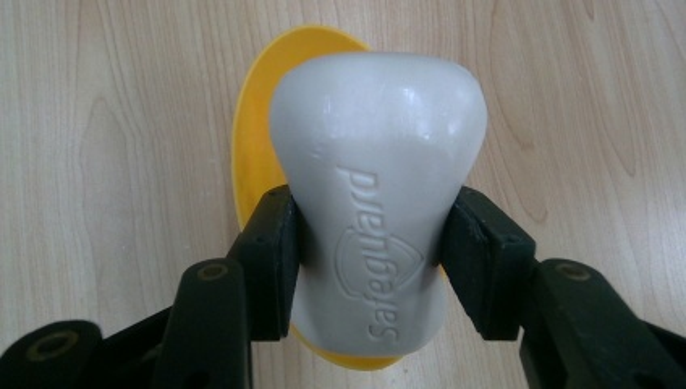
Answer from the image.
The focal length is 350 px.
Say the depth of pixel (321, 252).
(A) 9.0 centimetres
(B) 5.2 centimetres
(C) 15.8 centimetres
A
What is the depth separation between the grey soap bar at (376, 195) and the yellow dish at (249, 146), the farther of the two?
(A) 5.2 centimetres
(B) 3.7 centimetres
(C) 7.5 centimetres
(D) 2.6 centimetres
A
Given pixel (453, 25) and pixel (338, 60), return the one farther from the camera.
(A) pixel (453, 25)
(B) pixel (338, 60)
A
